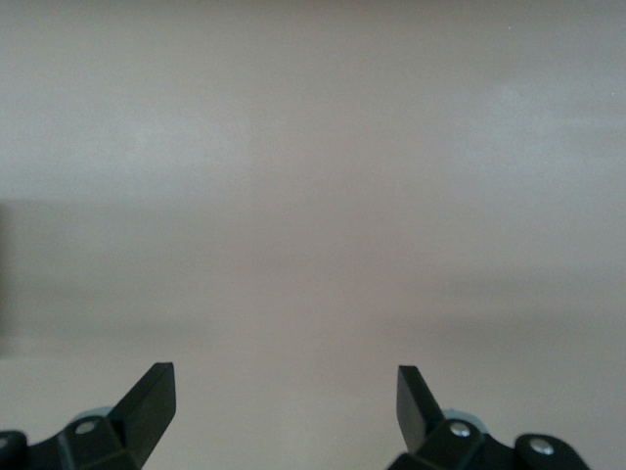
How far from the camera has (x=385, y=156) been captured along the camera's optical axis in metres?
0.550

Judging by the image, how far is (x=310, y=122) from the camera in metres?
0.550

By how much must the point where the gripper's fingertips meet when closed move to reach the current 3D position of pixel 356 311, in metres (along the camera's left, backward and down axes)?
(-0.073, -0.414, 0.055)

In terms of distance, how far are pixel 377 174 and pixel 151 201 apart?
0.342 metres

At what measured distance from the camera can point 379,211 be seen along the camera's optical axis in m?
0.560

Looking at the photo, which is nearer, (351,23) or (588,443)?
(351,23)

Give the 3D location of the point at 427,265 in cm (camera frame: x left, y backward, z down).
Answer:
(-16.8, -56.5, 4.4)

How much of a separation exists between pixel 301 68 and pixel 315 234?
9.49 inches

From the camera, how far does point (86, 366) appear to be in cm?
60.6

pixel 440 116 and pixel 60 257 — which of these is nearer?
pixel 440 116

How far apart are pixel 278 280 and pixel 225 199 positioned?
14.6 centimetres

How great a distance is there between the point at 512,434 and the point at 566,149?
441mm

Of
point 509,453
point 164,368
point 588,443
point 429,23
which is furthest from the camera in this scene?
point 588,443

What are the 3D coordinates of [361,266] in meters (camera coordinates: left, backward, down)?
(-0.069, -0.570, 0.045)

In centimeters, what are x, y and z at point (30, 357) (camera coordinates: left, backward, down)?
(46.2, -60.9, 19.7)

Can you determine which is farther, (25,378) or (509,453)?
(25,378)

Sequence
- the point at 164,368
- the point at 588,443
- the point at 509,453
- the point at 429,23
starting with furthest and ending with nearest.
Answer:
the point at 588,443 → the point at 429,23 → the point at 164,368 → the point at 509,453

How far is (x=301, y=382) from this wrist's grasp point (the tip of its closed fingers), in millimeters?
463

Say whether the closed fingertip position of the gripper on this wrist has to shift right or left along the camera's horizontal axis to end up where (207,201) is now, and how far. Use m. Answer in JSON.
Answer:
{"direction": "left", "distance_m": 0.151}

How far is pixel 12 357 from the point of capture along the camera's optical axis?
0.610 m

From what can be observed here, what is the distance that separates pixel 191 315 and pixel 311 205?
255mm

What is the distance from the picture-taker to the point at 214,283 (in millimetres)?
582

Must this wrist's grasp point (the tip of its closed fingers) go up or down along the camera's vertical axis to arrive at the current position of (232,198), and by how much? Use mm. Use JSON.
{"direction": "up", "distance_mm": 117}

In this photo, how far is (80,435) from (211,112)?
1.699ft

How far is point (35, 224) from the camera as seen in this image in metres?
0.584

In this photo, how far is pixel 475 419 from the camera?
58.8cm

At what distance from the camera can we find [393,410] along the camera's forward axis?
23.33 inches
